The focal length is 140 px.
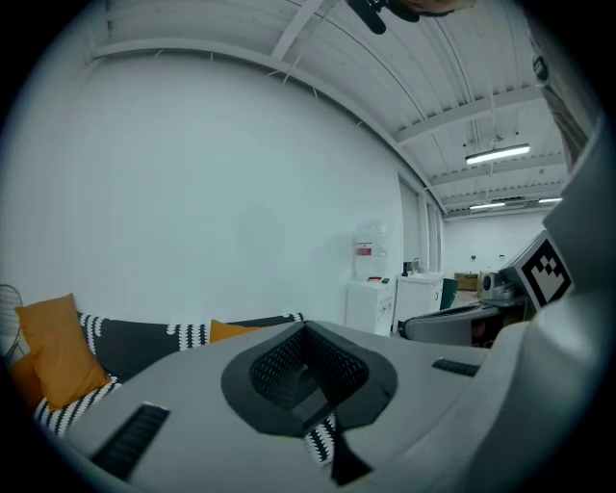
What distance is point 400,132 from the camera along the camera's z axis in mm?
1662

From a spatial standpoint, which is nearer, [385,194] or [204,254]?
[204,254]

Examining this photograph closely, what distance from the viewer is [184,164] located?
0.600 m

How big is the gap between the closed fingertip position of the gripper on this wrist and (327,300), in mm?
1073

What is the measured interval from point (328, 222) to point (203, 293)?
970 millimetres

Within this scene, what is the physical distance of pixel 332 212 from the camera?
1172 millimetres

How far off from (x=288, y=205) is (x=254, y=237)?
0.314 metres

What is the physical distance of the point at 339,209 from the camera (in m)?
1.216

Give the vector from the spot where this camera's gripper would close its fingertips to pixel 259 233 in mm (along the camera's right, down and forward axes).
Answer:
(-304, -135, 731)

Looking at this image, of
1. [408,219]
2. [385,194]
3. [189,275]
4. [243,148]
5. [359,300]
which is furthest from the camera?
[408,219]

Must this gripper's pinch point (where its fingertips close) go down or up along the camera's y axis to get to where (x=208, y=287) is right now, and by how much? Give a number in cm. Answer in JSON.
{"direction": "down", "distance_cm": 16.2}

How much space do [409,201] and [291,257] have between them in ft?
10.277

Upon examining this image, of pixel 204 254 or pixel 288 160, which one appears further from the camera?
pixel 288 160

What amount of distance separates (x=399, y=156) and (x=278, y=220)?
2.776 meters

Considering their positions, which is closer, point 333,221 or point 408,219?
point 333,221

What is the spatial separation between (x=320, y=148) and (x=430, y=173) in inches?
131.31

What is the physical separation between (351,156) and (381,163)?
2.311 ft

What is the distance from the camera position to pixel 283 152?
94.2 centimetres

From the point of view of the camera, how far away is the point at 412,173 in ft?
8.420

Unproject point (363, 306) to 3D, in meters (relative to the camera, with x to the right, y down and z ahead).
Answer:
(0.419, 0.460, 1.037)

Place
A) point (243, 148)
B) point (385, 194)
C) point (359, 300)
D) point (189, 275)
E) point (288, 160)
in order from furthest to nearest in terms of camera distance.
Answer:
point (385, 194), point (359, 300), point (288, 160), point (243, 148), point (189, 275)

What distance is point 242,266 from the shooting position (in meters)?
0.778

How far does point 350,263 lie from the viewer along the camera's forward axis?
126.7 cm

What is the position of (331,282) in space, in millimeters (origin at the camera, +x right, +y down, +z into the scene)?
(181, 284, 1134)

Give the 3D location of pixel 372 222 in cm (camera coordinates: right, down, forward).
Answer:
(50.9, -19.5, 111.1)

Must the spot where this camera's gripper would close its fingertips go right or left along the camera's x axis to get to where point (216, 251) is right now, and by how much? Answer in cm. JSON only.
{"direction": "left", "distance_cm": 50.6}

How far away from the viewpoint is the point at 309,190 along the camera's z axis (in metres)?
1.052
